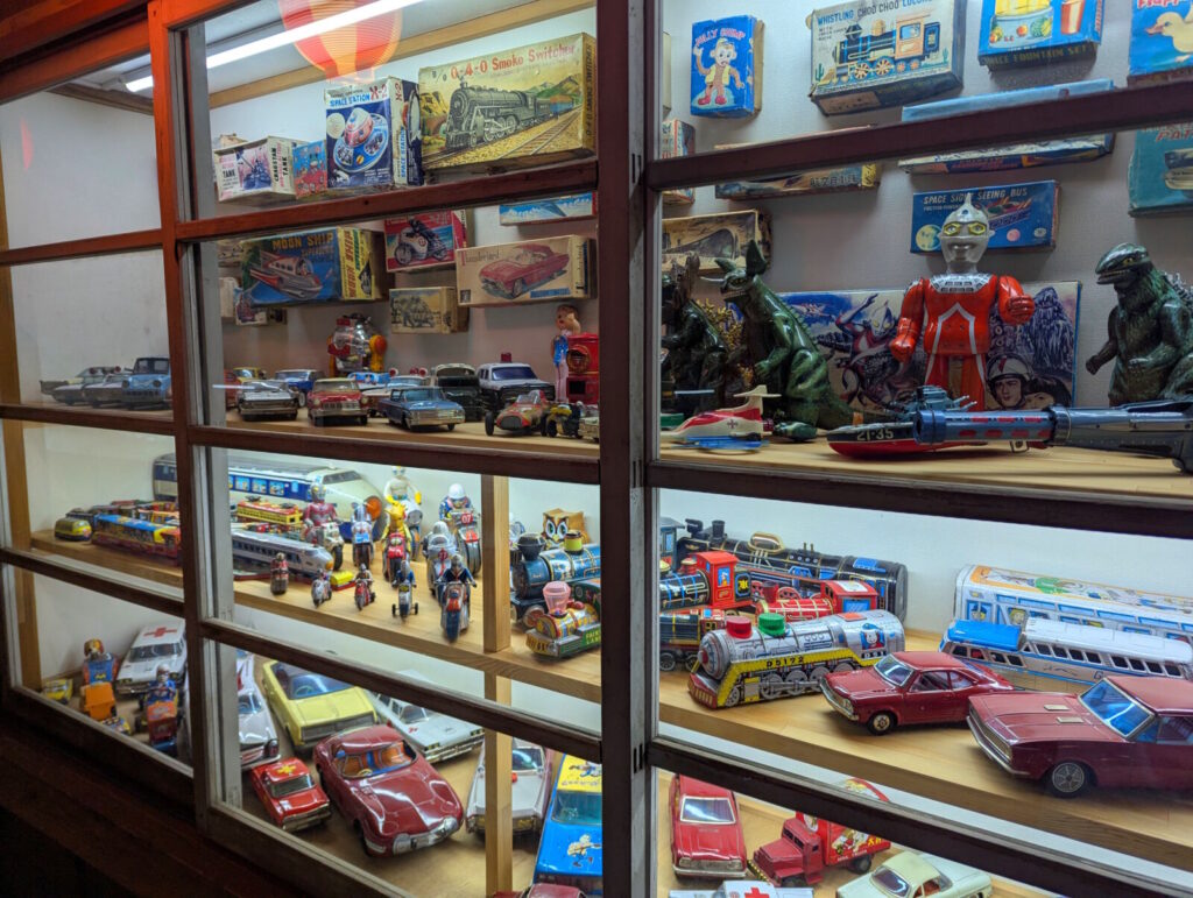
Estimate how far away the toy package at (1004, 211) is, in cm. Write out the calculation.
Edges: (911, 220), (1058, 213)
True span: about 20.1 cm
Span in the image = sqrt((1058 - 911)^2 + (220 - 213)^2) = 147 px
Focal length: about 830 px
Distance from the camera = focal length * true span / span in the image = 830 * 20.1 / 147 = 113.5 cm
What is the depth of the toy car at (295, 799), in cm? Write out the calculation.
Edges: (273, 761), (309, 828)
True span: about 13.2 cm
Span in the image = sqrt((309 - 273)^2 + (828 - 761)^2) = 76 px
Distance from the camera = focal length * true span / span in the image = 830 * 13.2 / 76 = 144.2 cm
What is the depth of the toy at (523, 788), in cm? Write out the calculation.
Edges: (514, 740), (515, 834)
True span: about 16.8 cm
Span in the image = sqrt((515 - 514)^2 + (834 - 740)^2) = 94 px
Distance from the camera = focal length * true span / span in the image = 830 * 16.8 / 94 = 148.3 cm
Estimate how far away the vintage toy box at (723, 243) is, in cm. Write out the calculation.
Edges: (661, 250), (772, 238)
True span: about 18.2 cm
Span in the image = sqrt((772 - 661)^2 + (250 - 238)^2) = 112 px
Distance from the camera = focal length * true span / span in the image = 830 * 18.2 / 112 = 134.9 cm
